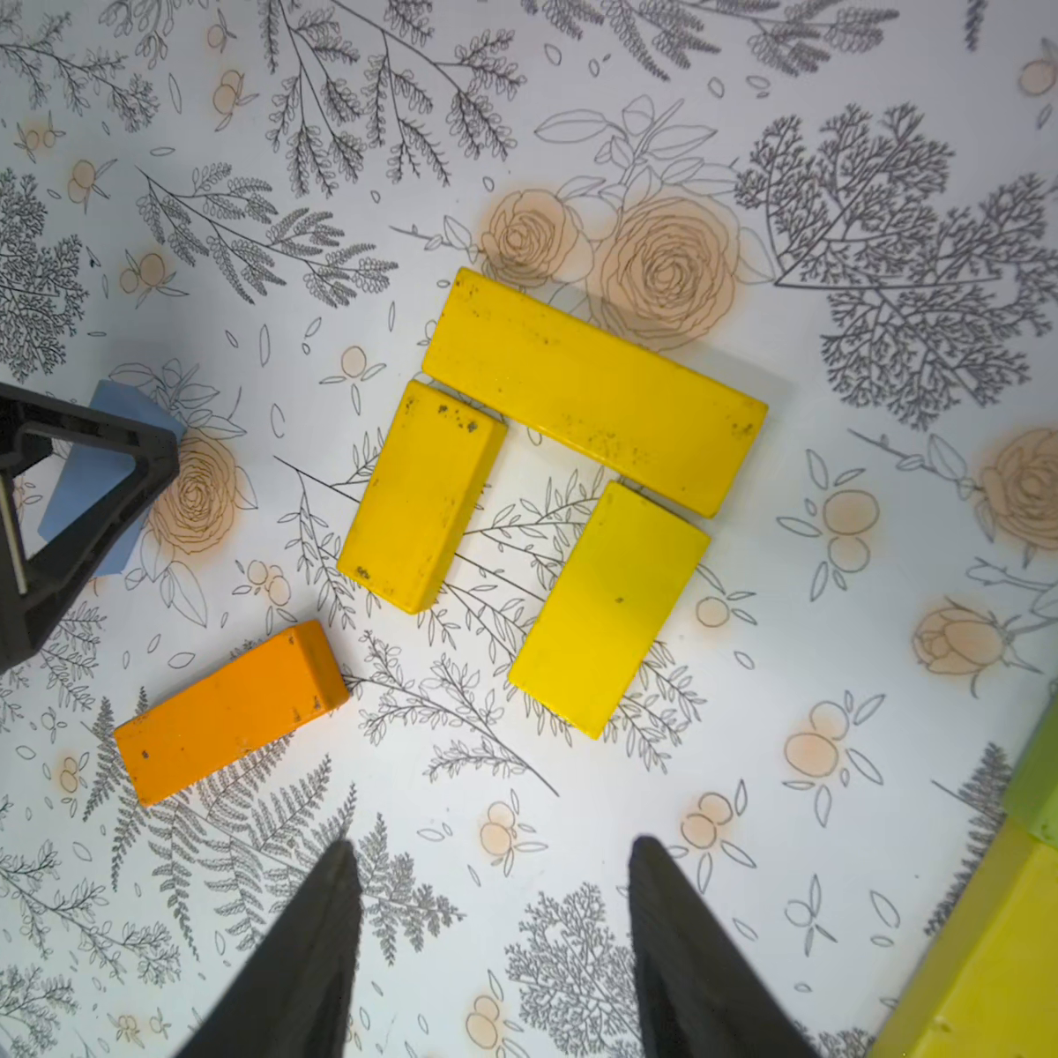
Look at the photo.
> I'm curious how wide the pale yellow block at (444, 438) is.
~32 mm.
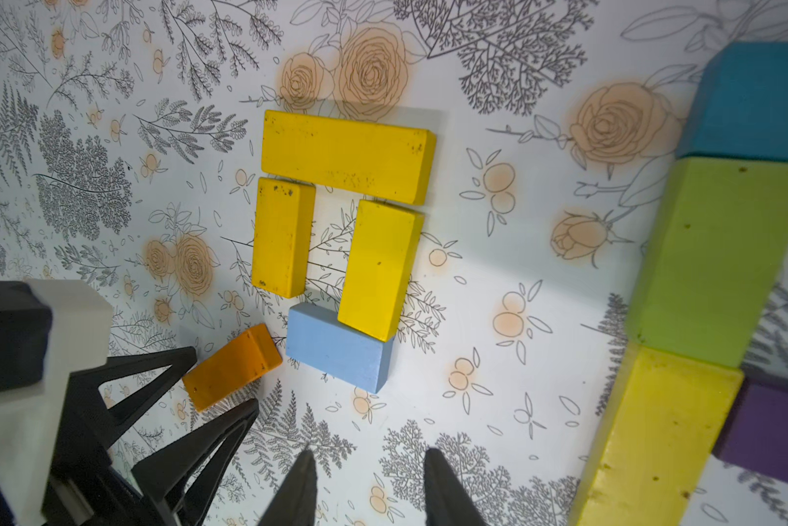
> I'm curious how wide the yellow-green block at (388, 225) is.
~31 mm.
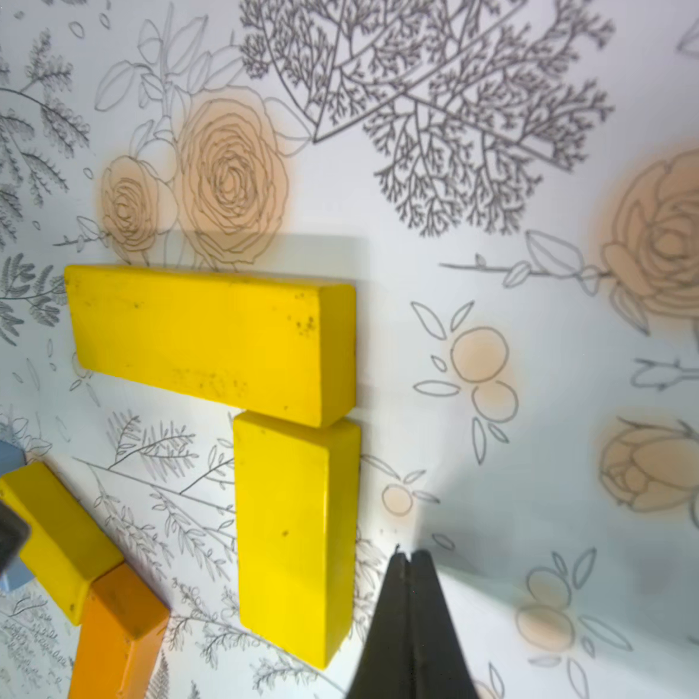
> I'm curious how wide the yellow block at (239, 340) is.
~30 mm.
